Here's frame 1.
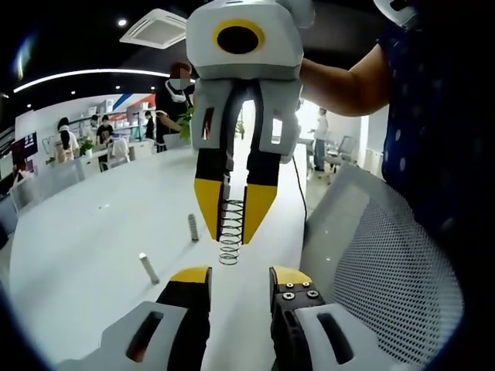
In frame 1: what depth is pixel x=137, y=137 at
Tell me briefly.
Somewhere near 3212 millimeters.
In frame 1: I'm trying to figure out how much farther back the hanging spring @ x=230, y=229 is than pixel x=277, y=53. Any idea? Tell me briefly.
Roughly 51 millimeters farther from the camera.
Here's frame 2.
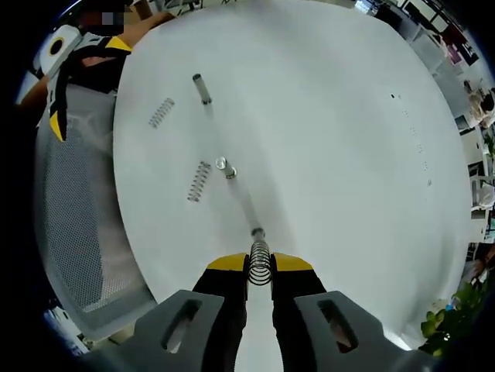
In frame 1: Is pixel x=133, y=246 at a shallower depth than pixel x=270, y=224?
Yep
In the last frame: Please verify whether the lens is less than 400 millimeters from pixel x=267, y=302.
Yep
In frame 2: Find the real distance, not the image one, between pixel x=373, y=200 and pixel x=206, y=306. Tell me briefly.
Best guess: 259 millimeters.
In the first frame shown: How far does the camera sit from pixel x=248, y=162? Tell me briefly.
It's about 113 millimeters away.
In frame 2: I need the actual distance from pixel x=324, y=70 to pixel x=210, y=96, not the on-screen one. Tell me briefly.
I get 211 millimeters.
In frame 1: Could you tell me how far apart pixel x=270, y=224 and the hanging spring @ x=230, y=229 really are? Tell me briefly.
I'd say 253 millimeters.
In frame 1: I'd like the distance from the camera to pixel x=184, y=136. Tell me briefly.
About 865 millimeters from the camera.
